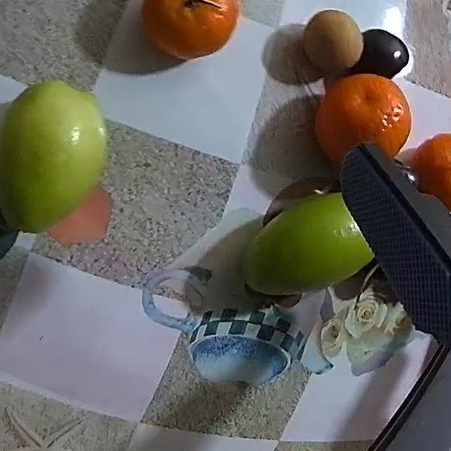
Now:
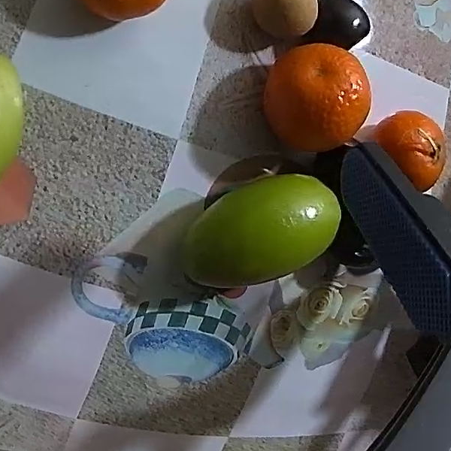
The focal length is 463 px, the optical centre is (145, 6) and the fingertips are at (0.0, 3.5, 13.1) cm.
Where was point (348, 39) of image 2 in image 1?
[390, 69]
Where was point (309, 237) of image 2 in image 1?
[354, 250]
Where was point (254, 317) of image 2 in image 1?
[306, 325]
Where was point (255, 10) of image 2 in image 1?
[307, 47]
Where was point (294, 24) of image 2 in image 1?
[341, 58]
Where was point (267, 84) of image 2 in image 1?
[318, 112]
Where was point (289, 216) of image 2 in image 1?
[337, 230]
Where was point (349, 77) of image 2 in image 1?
[390, 102]
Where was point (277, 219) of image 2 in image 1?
[326, 233]
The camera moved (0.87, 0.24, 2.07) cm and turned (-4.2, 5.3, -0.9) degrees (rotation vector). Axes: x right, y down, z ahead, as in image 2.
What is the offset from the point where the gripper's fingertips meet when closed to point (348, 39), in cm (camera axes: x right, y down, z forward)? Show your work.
Match in image 1: (390, 69)
Lens distortion: too large to triangulate
Depth: about 17.1 cm
Right of the camera: about 8.0 cm
Down from the camera: about 1.3 cm
From the fingertips = (right, down, depth) - fingertips = (8.0, 1.3, 17.1) - (0.0, 3.5, 13.1) = (8.0, -2.2, 4.0) cm
If I closed now, would that point be between the fingertips? no
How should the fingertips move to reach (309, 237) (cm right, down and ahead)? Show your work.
Match in image 1: (354, 250)
Lens distortion: too large to triangulate
Depth: about 13.1 cm
Right of the camera: about 5.4 cm
Down from the camera: about 7.6 cm
From the fingertips = (right, down, depth) - fingertips = (5.4, 7.6, 13.1) - (0.0, 3.5, 13.1) = (5.4, 4.1, 0.0) cm
If I closed now, would that point be between the fingertips? no
